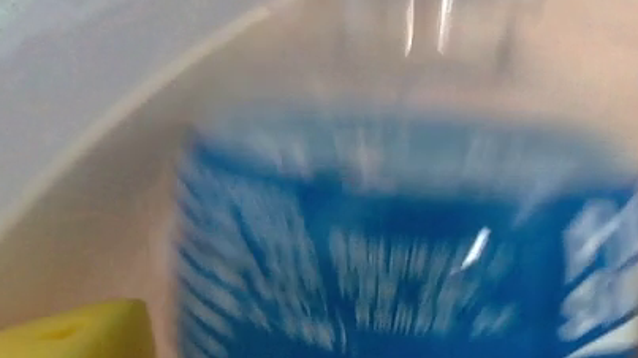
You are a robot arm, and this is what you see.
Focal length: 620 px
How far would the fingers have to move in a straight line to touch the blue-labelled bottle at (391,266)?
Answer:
0.022 meters from the fingertips.
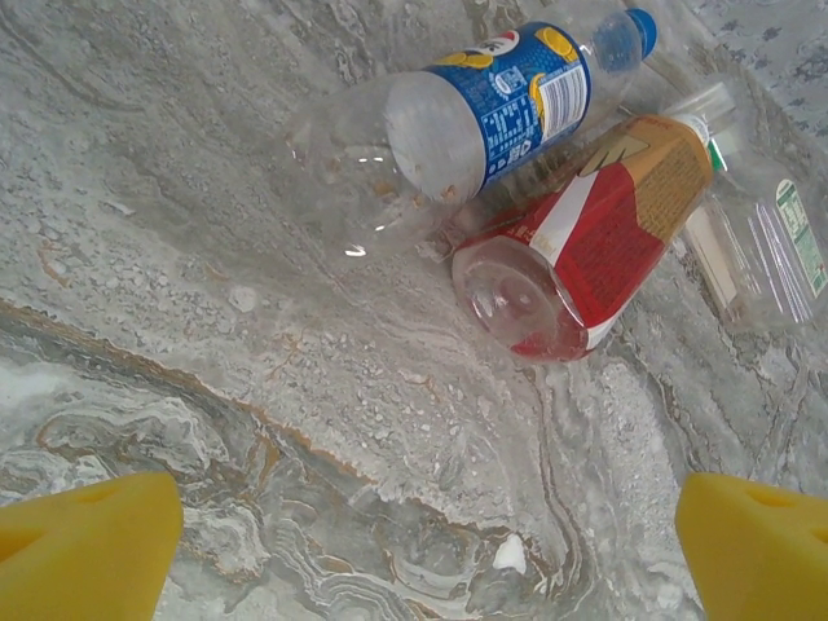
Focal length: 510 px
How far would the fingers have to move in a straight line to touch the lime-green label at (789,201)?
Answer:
0.335 meters from the fingertips.
